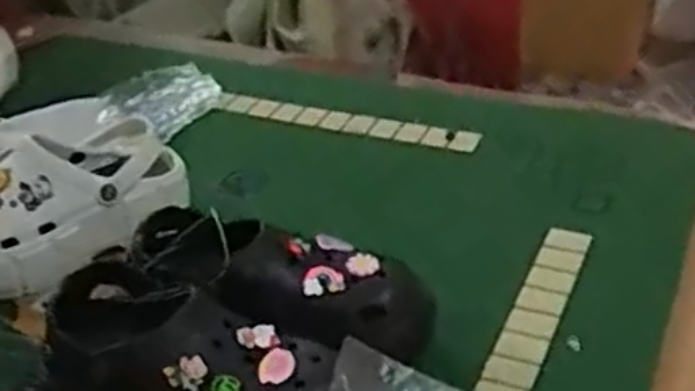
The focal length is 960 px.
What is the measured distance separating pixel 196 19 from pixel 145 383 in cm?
84.5

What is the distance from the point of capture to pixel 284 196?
3.271ft

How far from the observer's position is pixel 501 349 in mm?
754

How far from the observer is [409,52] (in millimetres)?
1547

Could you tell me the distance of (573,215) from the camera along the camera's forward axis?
0.890m

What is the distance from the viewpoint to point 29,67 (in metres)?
1.150

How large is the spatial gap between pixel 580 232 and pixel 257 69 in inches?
18.26

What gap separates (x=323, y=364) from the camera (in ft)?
2.088

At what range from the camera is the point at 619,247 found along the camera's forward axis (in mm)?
841

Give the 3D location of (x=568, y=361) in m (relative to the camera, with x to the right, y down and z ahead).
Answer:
(0.170, 0.128, 0.751)

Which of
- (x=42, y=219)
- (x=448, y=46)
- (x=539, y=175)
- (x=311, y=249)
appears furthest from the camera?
(x=448, y=46)

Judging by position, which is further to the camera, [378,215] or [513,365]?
[378,215]

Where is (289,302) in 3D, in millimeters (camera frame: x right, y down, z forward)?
(-41, 75, 679)

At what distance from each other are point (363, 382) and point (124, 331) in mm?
163

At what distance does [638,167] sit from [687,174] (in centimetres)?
4.4

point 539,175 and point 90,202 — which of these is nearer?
point 90,202

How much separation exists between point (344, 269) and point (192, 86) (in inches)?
18.47

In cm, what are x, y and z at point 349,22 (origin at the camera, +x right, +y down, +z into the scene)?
(0.3, -26.4, 147.9)

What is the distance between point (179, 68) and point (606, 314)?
57.6 cm

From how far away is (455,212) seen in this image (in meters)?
1.002

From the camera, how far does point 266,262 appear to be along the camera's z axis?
704 millimetres

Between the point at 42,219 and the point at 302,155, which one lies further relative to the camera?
the point at 302,155

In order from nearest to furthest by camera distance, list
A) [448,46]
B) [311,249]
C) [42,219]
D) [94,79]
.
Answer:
[311,249], [42,219], [94,79], [448,46]
